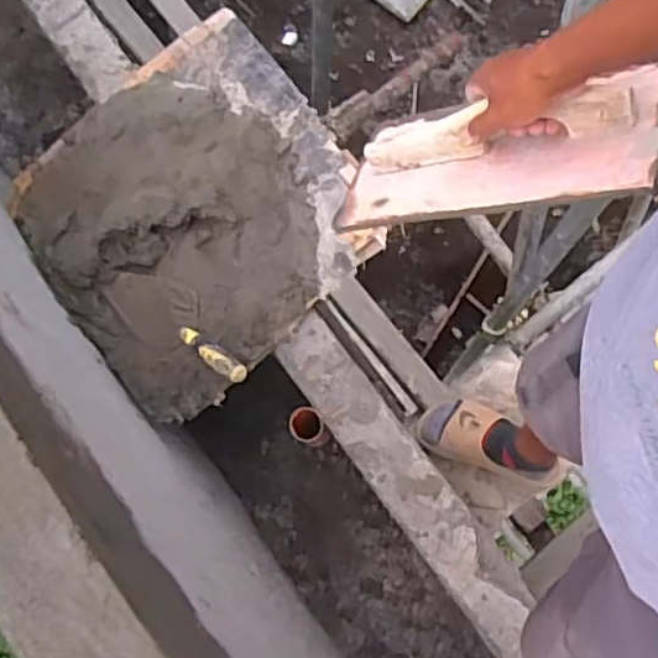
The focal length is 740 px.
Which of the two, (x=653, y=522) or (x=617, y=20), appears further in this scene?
(x=617, y=20)

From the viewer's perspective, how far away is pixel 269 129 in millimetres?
1168

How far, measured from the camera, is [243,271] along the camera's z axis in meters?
1.142

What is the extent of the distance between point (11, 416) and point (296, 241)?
0.513 m

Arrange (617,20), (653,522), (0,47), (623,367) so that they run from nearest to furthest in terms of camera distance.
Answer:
(623,367) < (653,522) < (617,20) < (0,47)

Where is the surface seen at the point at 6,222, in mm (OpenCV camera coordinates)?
(-518, -172, 1240)

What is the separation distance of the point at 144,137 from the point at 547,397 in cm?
77.0

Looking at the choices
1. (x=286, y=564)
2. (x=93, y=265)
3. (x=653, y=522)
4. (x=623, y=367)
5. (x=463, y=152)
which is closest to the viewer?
(x=623, y=367)

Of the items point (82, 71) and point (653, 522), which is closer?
point (653, 522)

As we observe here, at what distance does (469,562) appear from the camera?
104.0cm

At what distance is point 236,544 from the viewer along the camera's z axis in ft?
3.776

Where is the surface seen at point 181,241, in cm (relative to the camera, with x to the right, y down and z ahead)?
(-22.5, -13.3, 115.8)

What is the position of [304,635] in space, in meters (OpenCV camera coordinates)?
(-0.037, 0.483, 1.159)

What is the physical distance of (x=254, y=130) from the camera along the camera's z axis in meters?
1.172

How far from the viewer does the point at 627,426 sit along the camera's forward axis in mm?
437

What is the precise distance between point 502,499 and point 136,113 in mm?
914

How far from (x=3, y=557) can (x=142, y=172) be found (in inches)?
26.06

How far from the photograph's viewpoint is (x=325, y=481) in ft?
4.537

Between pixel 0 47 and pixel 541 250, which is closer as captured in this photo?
pixel 541 250

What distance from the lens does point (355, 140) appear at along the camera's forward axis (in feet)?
6.570

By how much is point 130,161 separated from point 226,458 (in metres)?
0.551

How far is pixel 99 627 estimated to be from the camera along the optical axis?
699 mm

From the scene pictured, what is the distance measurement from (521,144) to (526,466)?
0.772m
